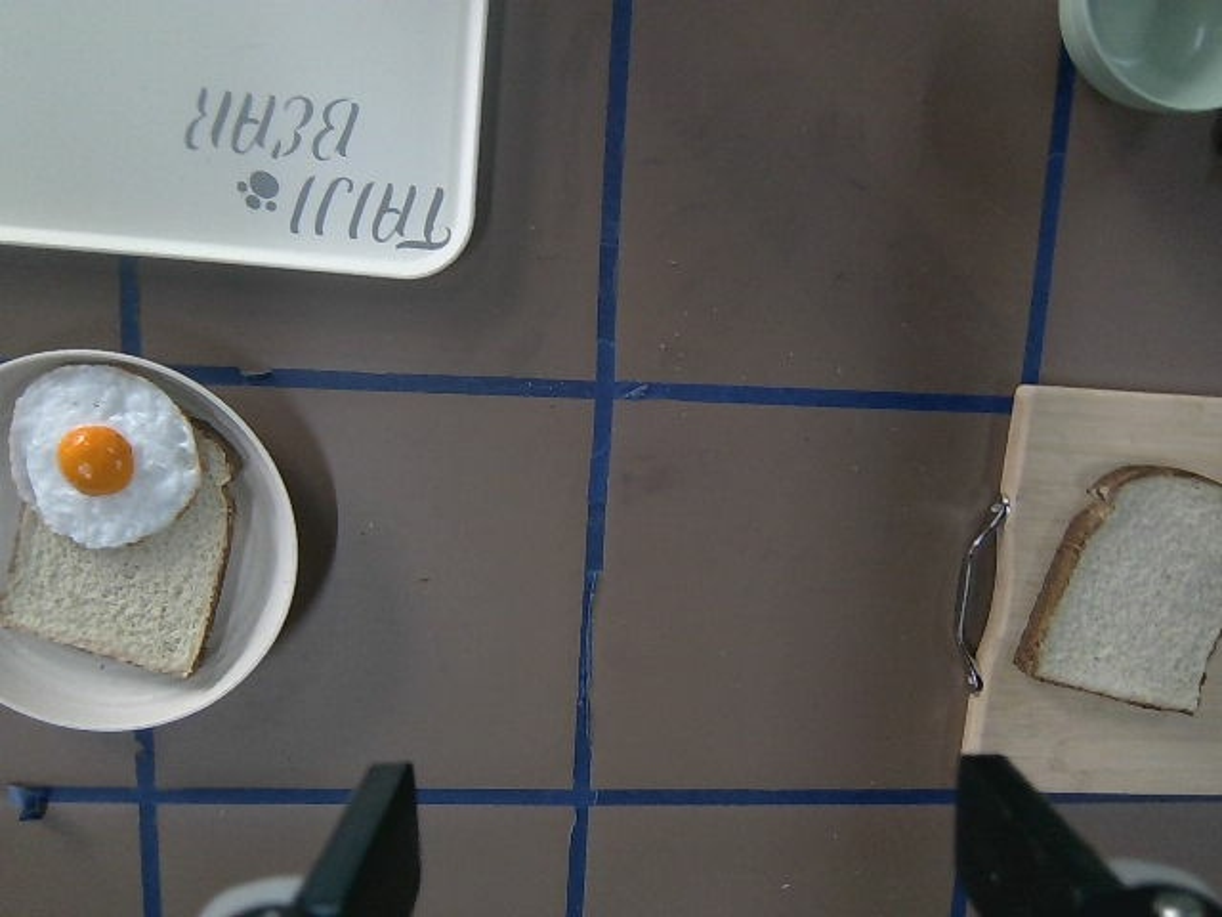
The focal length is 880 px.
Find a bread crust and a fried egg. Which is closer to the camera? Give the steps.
Bread crust: at (1110, 486), depth ≈ 48.1 cm
Fried egg: at (104, 459), depth ≈ 42.7 cm
Depths: 42.7 < 48.1
Closer to the camera: fried egg
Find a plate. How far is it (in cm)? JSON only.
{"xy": [52, 682], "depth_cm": 46.5}
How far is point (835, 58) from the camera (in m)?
0.451
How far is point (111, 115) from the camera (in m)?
0.431
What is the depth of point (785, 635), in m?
0.502
